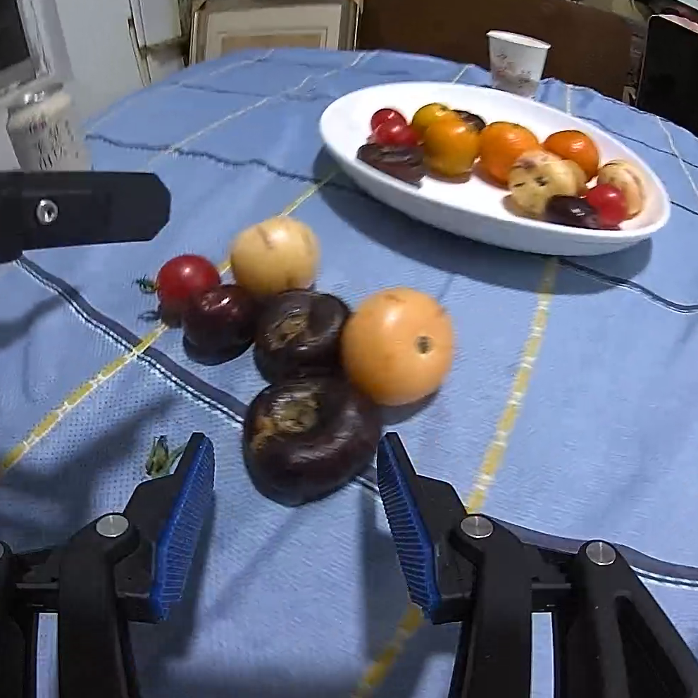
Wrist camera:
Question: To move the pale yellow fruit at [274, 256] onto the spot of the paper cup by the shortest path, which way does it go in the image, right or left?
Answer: right

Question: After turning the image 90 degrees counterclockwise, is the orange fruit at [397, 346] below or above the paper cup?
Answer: below

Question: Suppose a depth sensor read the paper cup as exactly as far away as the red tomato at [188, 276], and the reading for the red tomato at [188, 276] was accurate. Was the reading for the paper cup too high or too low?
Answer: too low

